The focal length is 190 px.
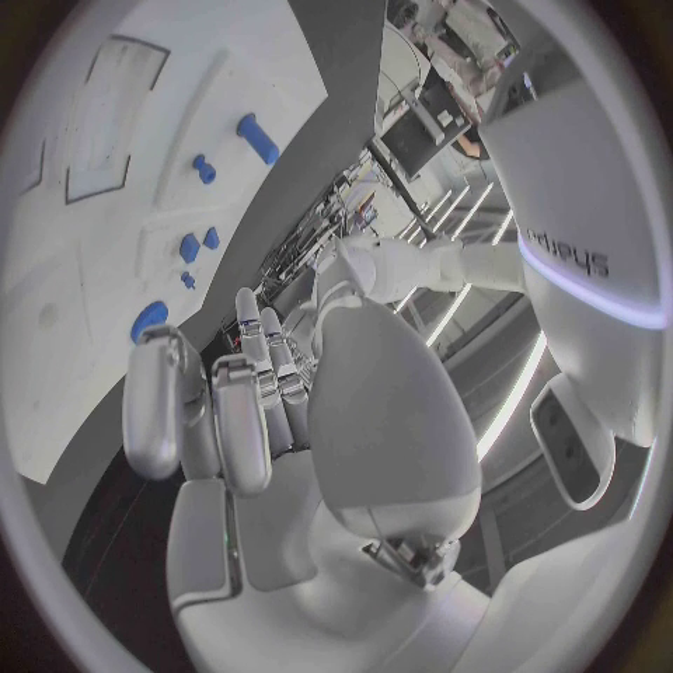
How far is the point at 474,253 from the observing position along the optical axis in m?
0.364

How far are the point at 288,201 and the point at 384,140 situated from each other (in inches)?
44.43

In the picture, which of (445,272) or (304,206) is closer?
(445,272)

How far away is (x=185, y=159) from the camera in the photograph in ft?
0.311

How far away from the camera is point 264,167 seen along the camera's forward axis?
0.662 ft

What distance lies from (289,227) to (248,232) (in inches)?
11.02

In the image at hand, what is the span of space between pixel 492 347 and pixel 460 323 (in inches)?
32.14

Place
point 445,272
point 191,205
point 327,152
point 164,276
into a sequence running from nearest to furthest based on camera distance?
point 191,205
point 164,276
point 327,152
point 445,272

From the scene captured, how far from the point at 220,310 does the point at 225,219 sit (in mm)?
412

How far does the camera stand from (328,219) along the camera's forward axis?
754mm

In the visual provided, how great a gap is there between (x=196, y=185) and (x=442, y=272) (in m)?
0.497

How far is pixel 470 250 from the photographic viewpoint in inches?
14.68

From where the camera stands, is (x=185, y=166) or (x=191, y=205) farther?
(x=191, y=205)

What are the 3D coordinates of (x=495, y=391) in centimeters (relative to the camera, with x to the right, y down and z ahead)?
(249.5, 67.2, 214.9)

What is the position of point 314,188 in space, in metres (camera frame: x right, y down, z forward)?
(-0.042, -0.328, 0.463)

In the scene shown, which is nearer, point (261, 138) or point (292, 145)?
point (261, 138)

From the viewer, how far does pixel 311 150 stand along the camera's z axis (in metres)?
0.272

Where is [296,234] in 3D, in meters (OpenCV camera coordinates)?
(-0.128, -0.312, 0.680)

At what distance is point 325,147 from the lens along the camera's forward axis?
1.000 feet

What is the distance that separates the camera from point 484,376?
2404 millimetres

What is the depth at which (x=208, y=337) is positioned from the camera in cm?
64.5

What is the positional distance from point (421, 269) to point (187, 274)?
1.412ft

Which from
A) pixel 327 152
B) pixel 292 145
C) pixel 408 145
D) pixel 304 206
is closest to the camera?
pixel 292 145
